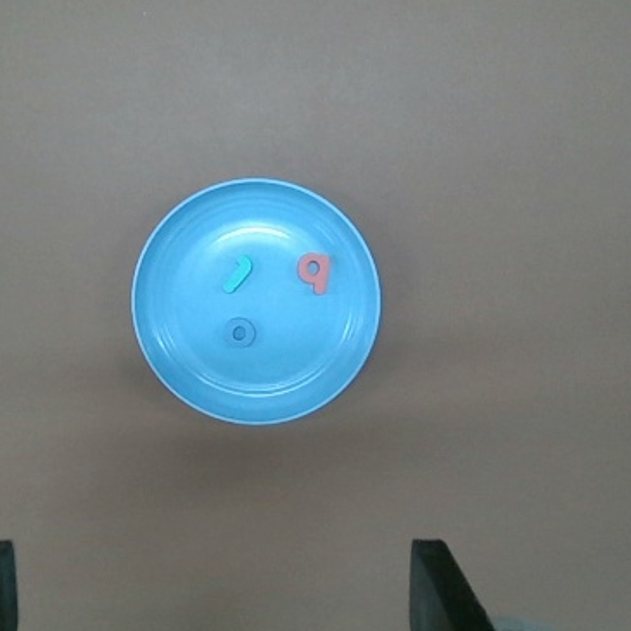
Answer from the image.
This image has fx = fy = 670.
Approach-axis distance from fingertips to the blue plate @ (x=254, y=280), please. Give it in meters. ~0.387 meters
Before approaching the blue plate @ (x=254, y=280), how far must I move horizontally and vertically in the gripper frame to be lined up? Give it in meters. right by 0.007 meters; up by 0.045 meters
